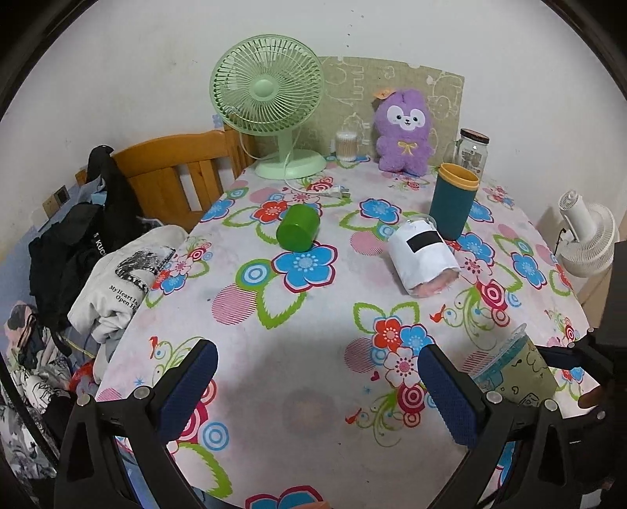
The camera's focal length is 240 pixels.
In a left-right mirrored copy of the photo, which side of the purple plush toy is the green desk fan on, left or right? Right.
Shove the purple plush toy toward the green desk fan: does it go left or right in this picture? Left.
